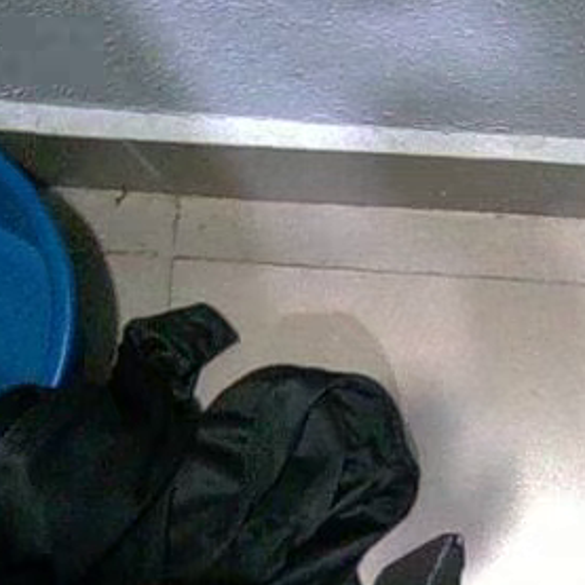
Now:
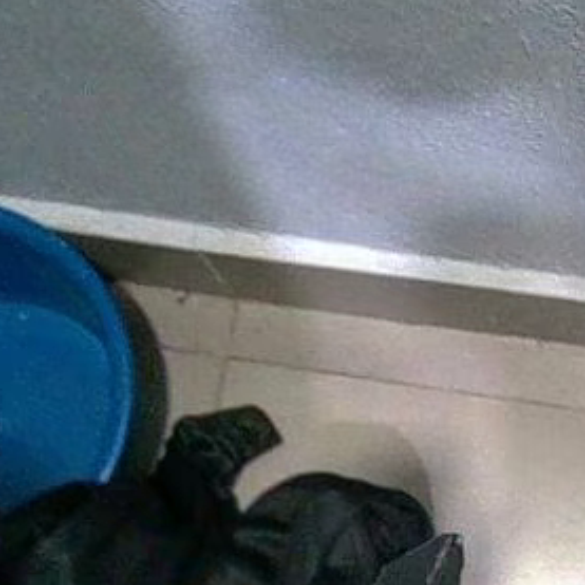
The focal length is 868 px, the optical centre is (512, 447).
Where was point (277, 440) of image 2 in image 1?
[233, 337]
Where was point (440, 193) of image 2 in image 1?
[365, 47]
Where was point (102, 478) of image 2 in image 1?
[52, 382]
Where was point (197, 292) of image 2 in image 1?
[133, 190]
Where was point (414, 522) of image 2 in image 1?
[379, 406]
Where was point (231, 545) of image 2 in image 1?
[194, 444]
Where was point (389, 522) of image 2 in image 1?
[354, 409]
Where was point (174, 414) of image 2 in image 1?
[123, 318]
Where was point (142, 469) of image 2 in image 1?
[99, 377]
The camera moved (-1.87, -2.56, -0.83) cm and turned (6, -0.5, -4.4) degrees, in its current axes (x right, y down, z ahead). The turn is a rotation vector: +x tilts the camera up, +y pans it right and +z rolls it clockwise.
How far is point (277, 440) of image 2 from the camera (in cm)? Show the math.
Same point in image 1: (233, 337)
Lens distortion: small
Without the rotation = (233, 337) rotated by (-6, 0.5, 4.4) degrees = (249, 408)
Shift in y = 408 - 440 = -32 px
Pixels from centre = 408 - 447 = -39 px
Depth = (focal length * move down - pixels from centre * move ahead) / shift = (868 * (-2.56) - (-39) * (-0.83)) / (-32) = (-2222.08 - 32.37) / (-32) = -2254.45 / (-32) = 70.5 cm
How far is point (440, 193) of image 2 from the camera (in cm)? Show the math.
Same point in image 1: (365, 47)
Lens distortion: small
Without the rotation = (365, 47) rotated by (-6, 0.5, 4.4) degrees = (405, 144)
Shift in y = 144 - 193 = -49 px
Pixels from centre = 144 - 447 = -303 px
Depth = (focal length * move down - pixels from centre * move ahead) / shift = (868 * (-2.56) - (-303) * (-0.83)) / (-49) = (-2222.08 - 251.49) / (-49) = -2473.57 / (-49) = 50.5 cm
